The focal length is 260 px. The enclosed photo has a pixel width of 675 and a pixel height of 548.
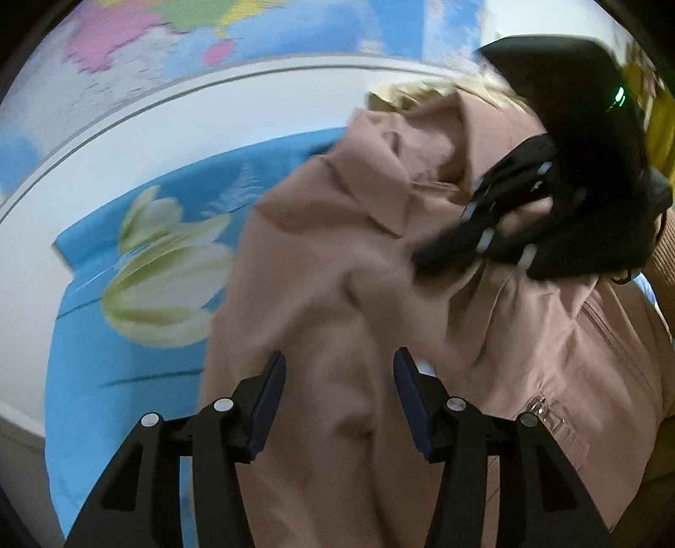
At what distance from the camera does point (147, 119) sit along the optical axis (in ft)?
0.621

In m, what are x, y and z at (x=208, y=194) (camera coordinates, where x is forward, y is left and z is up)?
(0.271, 0.154, 0.107)

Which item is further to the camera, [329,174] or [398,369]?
[329,174]

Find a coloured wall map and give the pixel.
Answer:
(126, 38)

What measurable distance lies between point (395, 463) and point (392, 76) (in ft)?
1.316

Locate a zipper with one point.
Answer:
(544,404)

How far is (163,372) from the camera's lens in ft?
0.478

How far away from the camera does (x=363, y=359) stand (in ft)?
0.415

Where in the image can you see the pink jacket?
(337, 261)

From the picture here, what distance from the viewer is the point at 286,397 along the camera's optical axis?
0.385 feet

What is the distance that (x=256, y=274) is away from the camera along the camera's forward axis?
151 mm

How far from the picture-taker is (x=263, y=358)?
123 millimetres

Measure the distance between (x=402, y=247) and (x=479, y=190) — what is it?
2.43 inches

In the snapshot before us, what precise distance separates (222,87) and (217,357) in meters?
0.280

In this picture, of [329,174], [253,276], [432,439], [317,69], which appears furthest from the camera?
[317,69]

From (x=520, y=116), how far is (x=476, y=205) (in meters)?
0.198

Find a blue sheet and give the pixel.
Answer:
(85, 337)

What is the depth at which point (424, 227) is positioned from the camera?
16.7 cm

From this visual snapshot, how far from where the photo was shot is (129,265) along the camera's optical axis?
20.5cm

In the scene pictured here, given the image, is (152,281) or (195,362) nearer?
(195,362)

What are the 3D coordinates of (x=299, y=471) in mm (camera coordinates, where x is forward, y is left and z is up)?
(98, 18, -88)
